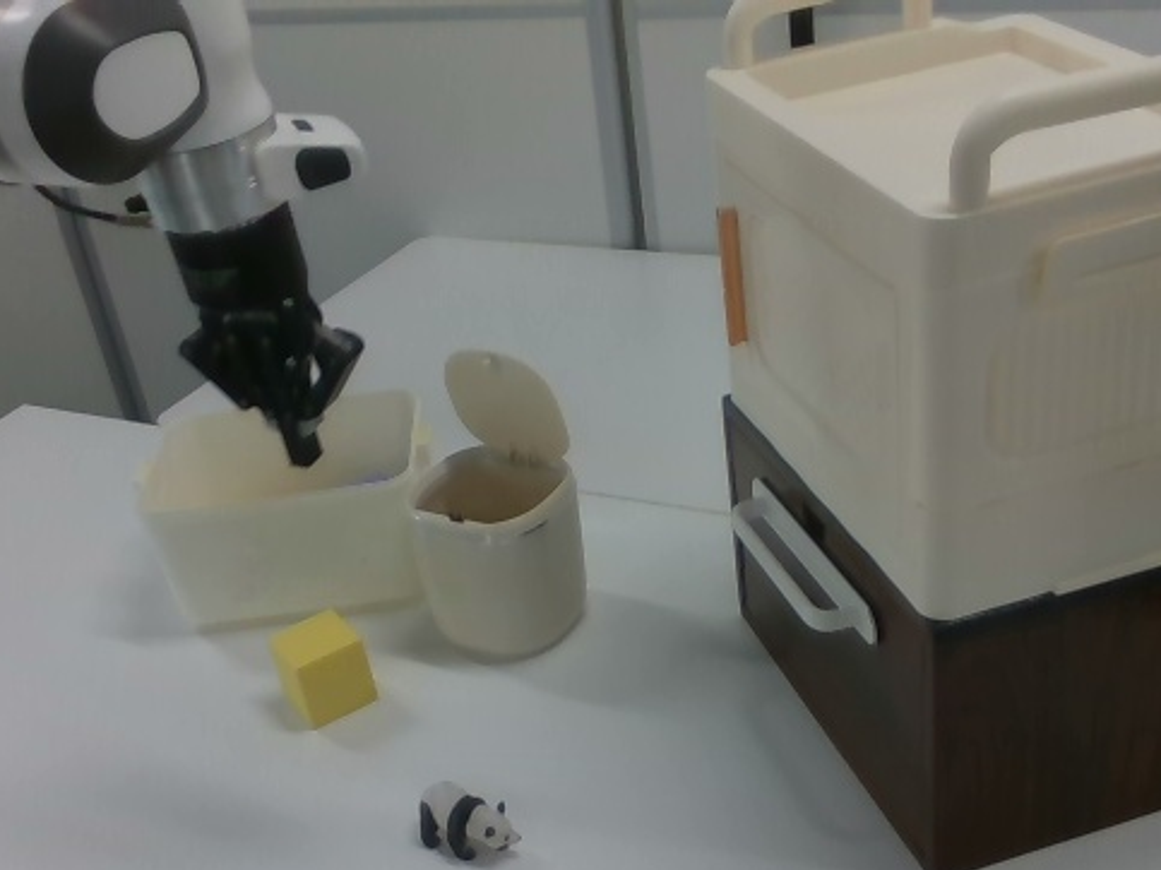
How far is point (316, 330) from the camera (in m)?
0.894
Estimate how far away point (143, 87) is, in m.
0.730
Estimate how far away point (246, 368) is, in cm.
91.9
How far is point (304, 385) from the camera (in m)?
0.943
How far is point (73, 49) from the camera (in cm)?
70.0
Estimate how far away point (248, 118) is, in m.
0.815
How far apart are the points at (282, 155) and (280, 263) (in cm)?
6.5
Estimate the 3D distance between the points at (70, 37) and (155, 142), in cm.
6.6
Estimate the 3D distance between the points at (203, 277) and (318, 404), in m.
0.108
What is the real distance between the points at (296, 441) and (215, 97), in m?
0.232
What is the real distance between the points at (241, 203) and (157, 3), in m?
0.119
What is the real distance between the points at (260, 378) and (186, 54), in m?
0.226
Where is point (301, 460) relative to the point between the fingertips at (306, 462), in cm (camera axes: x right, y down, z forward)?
0.0, 0.0, -1.5
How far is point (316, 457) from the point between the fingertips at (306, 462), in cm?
1.6
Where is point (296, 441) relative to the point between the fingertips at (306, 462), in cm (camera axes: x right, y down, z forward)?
-0.2, -1.2, -2.4
